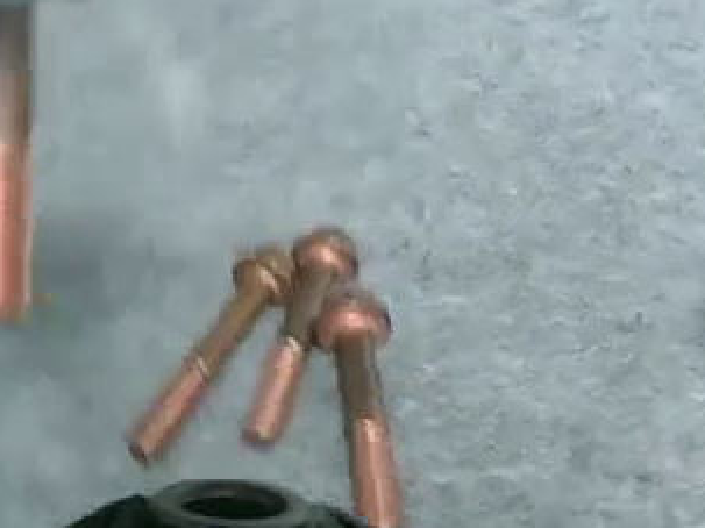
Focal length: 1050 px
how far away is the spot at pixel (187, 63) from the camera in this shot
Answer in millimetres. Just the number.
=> 432
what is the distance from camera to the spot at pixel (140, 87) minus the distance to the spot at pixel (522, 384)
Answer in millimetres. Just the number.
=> 146
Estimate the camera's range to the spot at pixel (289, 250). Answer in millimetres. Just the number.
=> 326
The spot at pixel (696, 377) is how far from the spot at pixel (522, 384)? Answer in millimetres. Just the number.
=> 43
